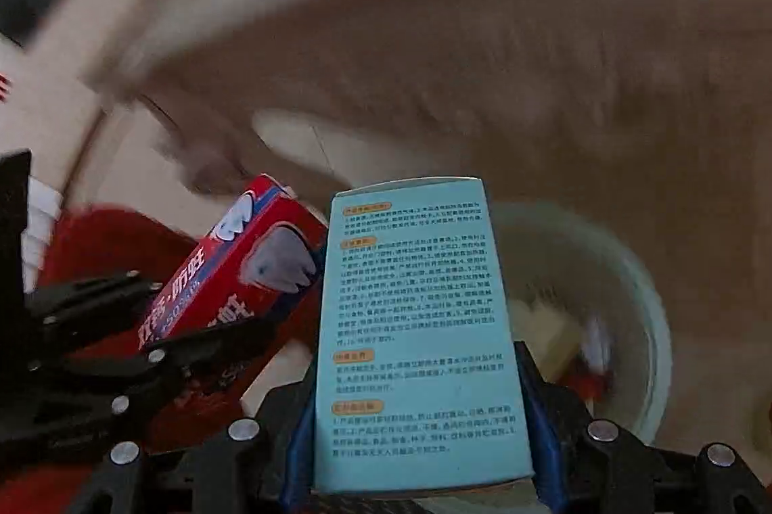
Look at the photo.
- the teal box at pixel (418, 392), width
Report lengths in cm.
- roughly 4.4 cm
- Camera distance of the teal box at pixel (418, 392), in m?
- roughly 0.085 m
